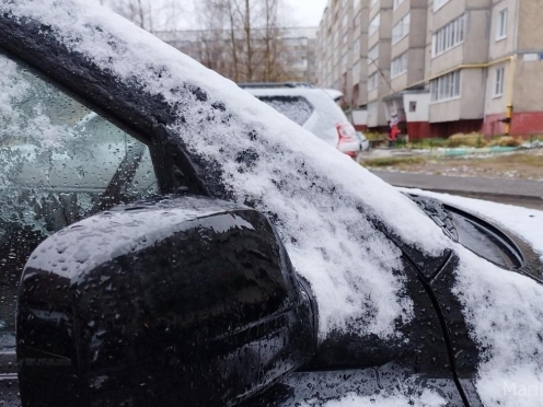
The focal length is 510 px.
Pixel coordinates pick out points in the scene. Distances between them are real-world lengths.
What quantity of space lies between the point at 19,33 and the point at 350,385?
0.91m

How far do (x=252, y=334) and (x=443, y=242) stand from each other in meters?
0.49

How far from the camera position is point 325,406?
0.87 metres

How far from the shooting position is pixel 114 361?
613 millimetres

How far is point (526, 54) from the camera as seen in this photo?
24.0 m

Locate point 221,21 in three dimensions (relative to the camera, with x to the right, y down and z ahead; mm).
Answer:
(-2883, -10537, 29236)

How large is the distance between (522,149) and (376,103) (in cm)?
3040

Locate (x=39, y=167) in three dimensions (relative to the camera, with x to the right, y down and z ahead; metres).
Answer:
(-0.47, -0.07, 1.03)

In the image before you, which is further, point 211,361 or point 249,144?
point 249,144

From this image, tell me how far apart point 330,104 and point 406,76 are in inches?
1306

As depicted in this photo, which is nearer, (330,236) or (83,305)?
(83,305)

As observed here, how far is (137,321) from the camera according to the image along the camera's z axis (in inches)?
24.3

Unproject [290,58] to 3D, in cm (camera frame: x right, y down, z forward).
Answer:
(141, -1074, 3749)

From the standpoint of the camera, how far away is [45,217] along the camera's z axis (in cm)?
103

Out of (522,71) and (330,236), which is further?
(522,71)

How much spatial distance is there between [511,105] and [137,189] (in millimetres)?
26514

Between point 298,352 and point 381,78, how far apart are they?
49.6 meters

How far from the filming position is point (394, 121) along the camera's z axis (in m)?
32.5

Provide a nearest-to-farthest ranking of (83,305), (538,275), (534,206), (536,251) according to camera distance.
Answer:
(83,305), (538,275), (536,251), (534,206)

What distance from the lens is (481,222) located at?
199 cm

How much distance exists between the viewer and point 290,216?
100 centimetres

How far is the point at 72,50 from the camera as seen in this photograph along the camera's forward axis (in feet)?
3.20

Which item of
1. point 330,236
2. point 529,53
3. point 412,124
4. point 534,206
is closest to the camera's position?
point 330,236
